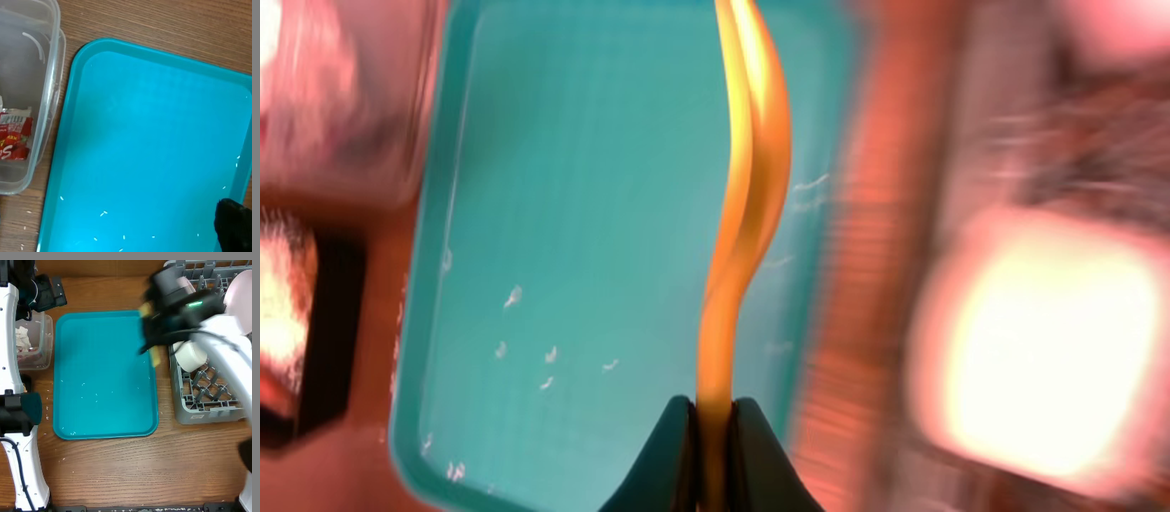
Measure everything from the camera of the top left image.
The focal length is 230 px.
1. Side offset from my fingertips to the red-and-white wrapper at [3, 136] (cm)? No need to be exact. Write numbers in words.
twelve centimetres to the left
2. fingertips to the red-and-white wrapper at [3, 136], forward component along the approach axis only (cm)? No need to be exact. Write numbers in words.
sixteen centimetres
